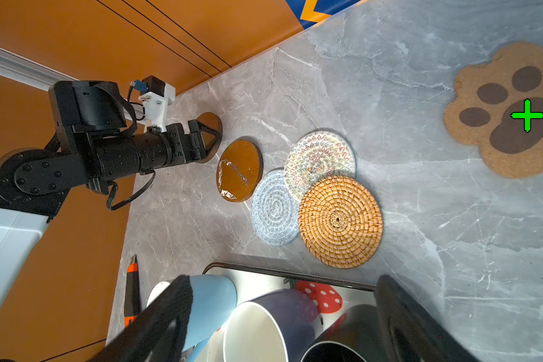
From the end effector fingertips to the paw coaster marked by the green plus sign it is 27 cm.
